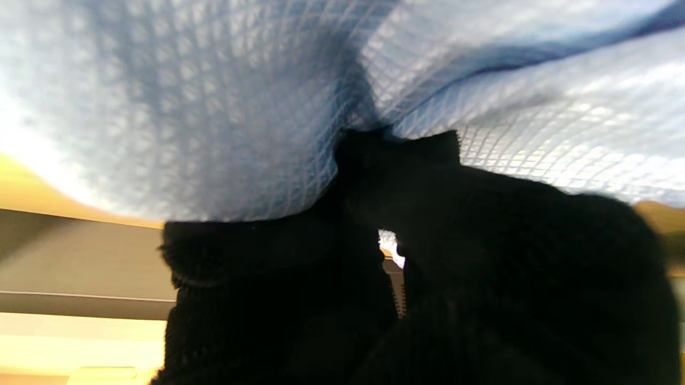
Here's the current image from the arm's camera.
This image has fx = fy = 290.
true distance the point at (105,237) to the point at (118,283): 7.5 centimetres.
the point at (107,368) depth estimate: 39.3 centimetres.
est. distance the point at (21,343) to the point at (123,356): 12.9 centimetres.
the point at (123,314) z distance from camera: 43.3 centimetres.
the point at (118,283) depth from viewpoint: 44.2 centimetres.
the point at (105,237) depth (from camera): 45.2 centimetres.
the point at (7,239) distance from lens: 40.6 centimetres.
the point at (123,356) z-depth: 40.5 centimetres.
